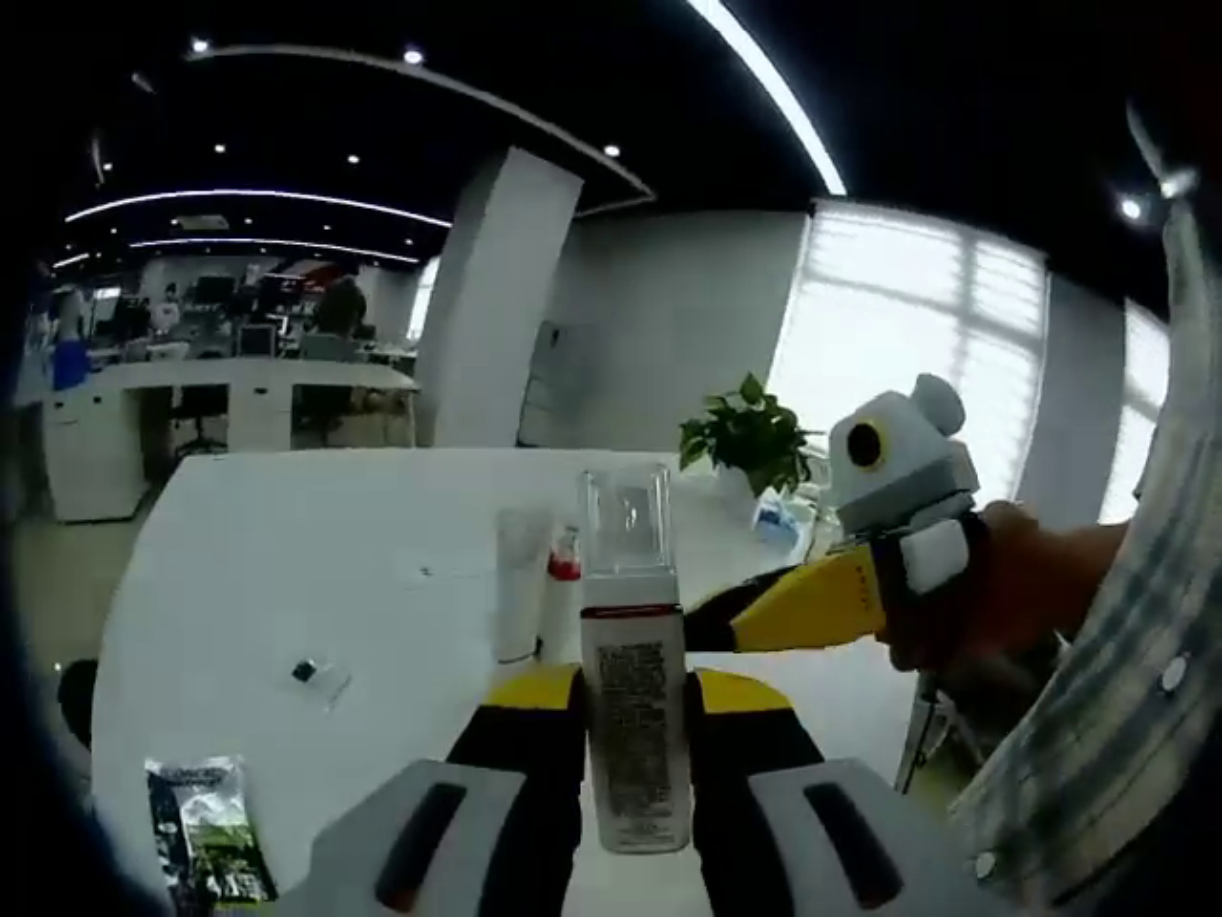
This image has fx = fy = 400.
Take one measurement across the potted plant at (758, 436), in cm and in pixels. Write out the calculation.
Actual size: about 27.7 cm
Opposite edges: (717, 480), (786, 408)
Apparent size = sqrt((786 - 717)^2 + (480 - 408)^2) = 100 px
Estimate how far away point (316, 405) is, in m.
2.296
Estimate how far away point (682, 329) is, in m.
2.782
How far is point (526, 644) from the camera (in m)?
0.344
